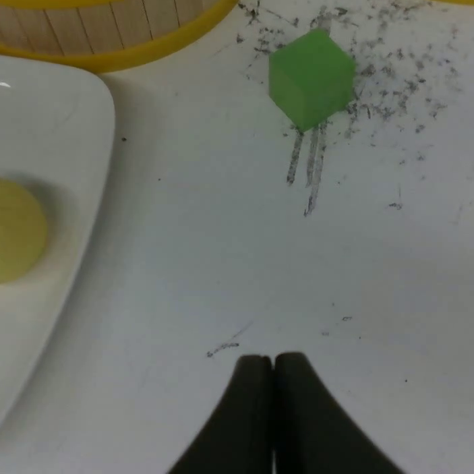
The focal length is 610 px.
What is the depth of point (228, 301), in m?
0.305
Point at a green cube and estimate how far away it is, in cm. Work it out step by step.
Location: (311, 68)
Opposite edges: (274, 101), (347, 56)
Apparent span = √((347 − 274)² + (101 − 56)²) = 86 px
True span ≈ 4.7 cm
Distance = focal length × true span ÷ apparent span = 610 × 4.7 ÷ 86 = 33.3 cm
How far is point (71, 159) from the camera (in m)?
0.339
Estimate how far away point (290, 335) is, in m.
0.296
